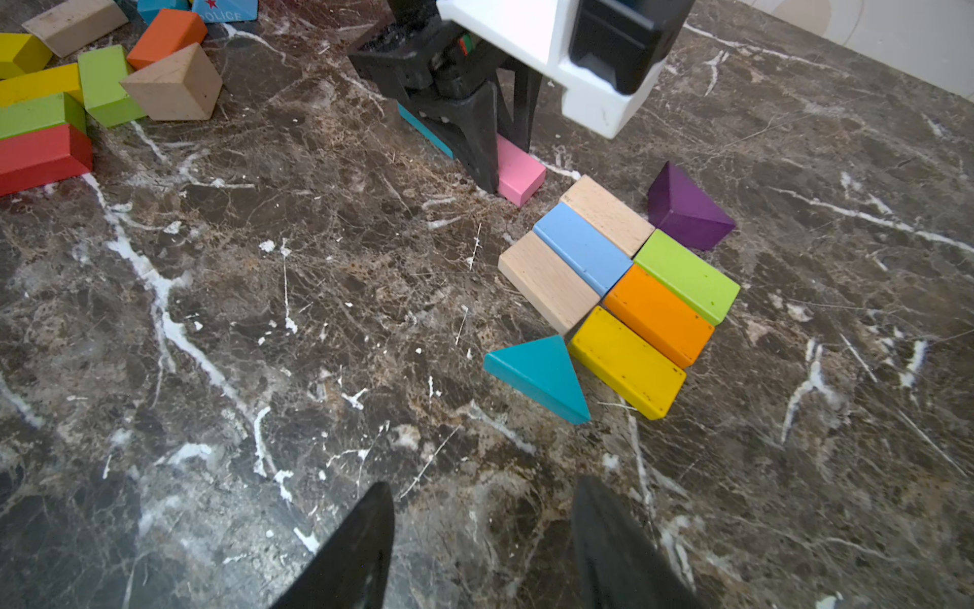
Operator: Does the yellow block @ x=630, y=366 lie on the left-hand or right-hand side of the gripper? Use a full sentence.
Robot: The side of the gripper that the yellow block @ x=630, y=366 is on is the right.
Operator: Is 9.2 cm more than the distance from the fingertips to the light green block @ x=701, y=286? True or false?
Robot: false
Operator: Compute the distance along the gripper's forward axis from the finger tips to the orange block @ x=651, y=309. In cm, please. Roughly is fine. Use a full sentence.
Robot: Along where the gripper points, the separation between its tips and the orange block @ x=651, y=309 is 12 cm.
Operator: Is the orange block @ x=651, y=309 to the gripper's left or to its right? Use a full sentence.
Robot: Measured against the claw, the orange block @ x=651, y=309 lies right.
